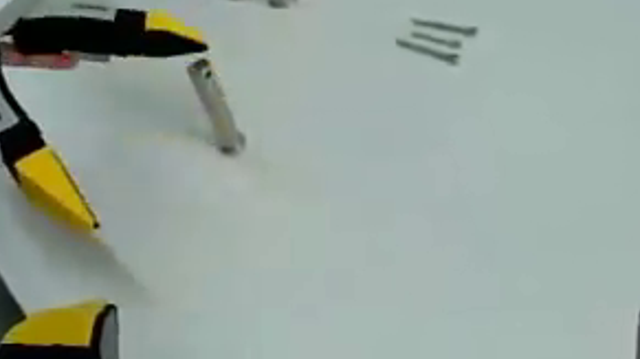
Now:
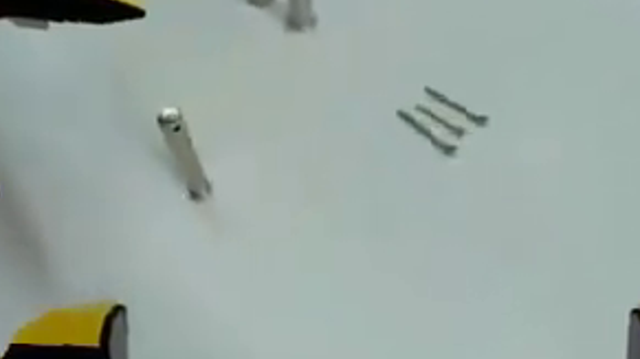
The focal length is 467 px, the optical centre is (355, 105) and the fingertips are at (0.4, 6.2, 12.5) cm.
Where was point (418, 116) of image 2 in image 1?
[415, 41]
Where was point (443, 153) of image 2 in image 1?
[446, 62]
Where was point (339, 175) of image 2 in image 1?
[359, 100]
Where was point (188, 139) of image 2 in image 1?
[219, 92]
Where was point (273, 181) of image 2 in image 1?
[300, 121]
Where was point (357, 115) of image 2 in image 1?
[359, 54]
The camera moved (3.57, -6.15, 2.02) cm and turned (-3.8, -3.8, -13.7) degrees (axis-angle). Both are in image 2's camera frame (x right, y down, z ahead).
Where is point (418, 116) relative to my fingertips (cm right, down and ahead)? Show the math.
Same point in image 1: (415, 41)
Lens distortion: small
With the camera's turn undone = (415, 41) rotated by (3.8, 3.8, 13.7) degrees = (465, 29)
Parallax in y = 29 − 116 = -87 px
Pixels from centre = 29 − 105 = -76 px
Depth = (focal length × move down − pixels from centre × move ahead) / parallax = (467 × (-6.15) − (-76) × 2.02) / (-87) = (-2872.05 − (-153.52)) / (-87) = -2718.53 / (-87) = 31.2 cm
Right of the camera = (x − centre x) × depth / focal length = (418 − 355) × 31.2 / 467 = 4.2 cm
Down from the camera = (y − centre y) × depth / focal length = (116 − 105) × 31.2 / 467 = 0.7 cm
Offset = (right, down, depth) − fingertips = (4.2, 0.7, 31.2) − (0.4, 6.2, 12.5) = (3.8, -5.5, 18.7) cm
Would closing now pinch that exact spot? no
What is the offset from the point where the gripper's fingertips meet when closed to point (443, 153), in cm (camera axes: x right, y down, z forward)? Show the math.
Same point in image 1: (446, 62)
Lens distortion: small
With the camera's turn undone = (446, 62) rotated by (3.8, 3.8, 13.7) degrees = (491, 57)
Parallax in y = 57 − 153 = -96 px
Pixels from centre = 57 − 105 = -48 px
Depth = (focal length × move down − pixels from centre × move ahead) / parallax = (467 × (-6.15) − (-48) × 2.02) / (-96) = (-2872.05 − (-96.96)) / (-96) = -2775.09 / (-96) = 28.9 cm
Right of the camera = (x − centre x) × depth / focal length = (443 − 355) × 28.9 / 467 = 5.4 cm
Down from the camera = (y − centre y) × depth / focal length = (153 − 105) × 28.9 / 467 = 3.0 cm
Offset = (right, down, depth) − fingertips = (5.4, 3.0, 28.9) − (0.4, 6.2, 12.5) = (5.0, -3.2, 16.4) cm
Would closing now pinch that exact spot? no
